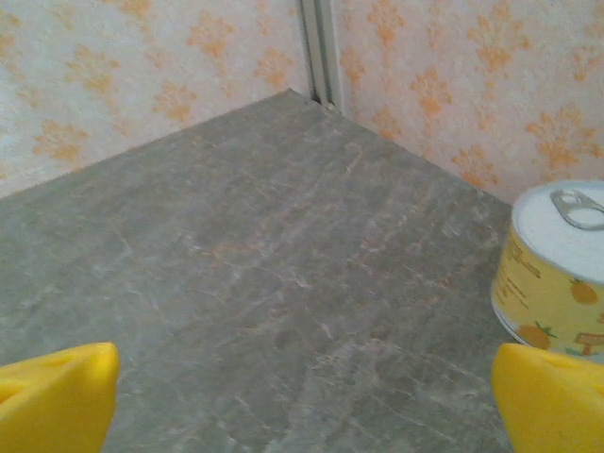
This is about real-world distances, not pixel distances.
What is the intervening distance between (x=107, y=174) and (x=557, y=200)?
17.28 inches

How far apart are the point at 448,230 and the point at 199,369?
0.194 meters

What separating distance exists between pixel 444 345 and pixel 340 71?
41.4cm

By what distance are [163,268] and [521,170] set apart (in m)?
0.311

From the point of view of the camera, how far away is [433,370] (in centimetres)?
19.5

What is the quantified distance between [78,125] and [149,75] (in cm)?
10.2

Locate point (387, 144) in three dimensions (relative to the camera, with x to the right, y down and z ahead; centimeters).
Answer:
(8.3, -8.0, 37.7)

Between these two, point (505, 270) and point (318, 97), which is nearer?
point (505, 270)

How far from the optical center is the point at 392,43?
1.305 ft

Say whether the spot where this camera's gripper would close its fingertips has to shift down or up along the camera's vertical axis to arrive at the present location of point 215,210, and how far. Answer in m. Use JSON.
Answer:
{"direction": "up", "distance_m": 0.047}

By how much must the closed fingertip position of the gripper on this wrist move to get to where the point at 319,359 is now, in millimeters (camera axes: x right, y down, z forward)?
(7, 42, 117)

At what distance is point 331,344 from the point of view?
0.708ft

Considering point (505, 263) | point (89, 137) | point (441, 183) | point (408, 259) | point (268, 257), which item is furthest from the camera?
point (89, 137)

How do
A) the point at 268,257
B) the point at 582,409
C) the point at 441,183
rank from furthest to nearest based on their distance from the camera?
the point at 441,183
the point at 268,257
the point at 582,409

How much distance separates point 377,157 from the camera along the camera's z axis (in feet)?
1.190

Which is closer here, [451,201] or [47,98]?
[451,201]

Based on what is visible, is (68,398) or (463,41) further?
(463,41)

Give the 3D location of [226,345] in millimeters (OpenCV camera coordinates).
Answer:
(-49, 75, 227)

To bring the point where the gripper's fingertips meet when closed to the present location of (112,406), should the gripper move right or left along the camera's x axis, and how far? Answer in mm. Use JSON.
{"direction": "left", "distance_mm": 48}

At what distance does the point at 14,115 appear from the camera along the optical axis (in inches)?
15.83

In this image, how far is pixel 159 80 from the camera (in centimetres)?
45.2

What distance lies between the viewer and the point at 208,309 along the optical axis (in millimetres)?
251

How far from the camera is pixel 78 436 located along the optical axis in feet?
0.255

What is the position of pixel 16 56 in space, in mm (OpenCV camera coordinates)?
(-300, -173, 379)

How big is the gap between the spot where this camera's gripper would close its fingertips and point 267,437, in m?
0.116

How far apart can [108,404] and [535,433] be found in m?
0.097

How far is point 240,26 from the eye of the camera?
18.31 inches
